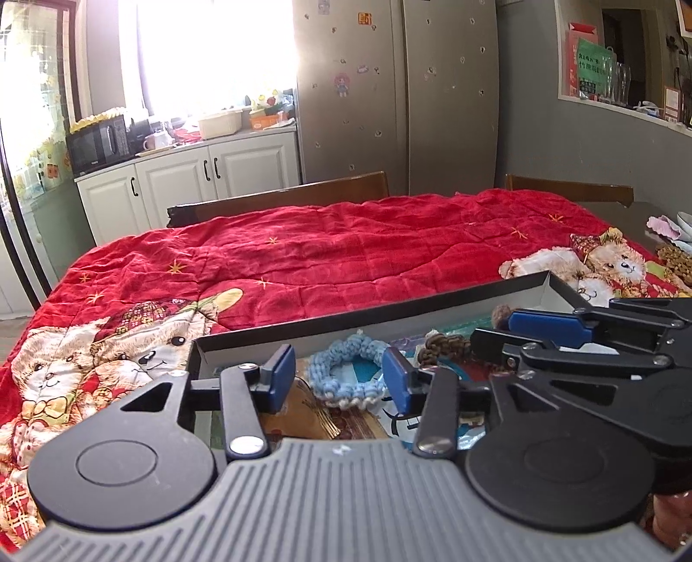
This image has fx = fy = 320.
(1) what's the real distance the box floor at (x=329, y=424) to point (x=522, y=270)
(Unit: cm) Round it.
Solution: 28 centimeters.
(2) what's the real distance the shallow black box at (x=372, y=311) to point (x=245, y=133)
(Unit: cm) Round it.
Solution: 154 centimeters.
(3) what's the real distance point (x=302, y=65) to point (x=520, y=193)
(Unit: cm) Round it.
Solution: 96 centimeters.
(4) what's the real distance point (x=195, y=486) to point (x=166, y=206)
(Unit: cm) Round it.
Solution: 184 centimeters.
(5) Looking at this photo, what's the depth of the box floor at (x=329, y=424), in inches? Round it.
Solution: 7 inches.
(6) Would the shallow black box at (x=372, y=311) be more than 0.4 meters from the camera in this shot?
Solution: No.
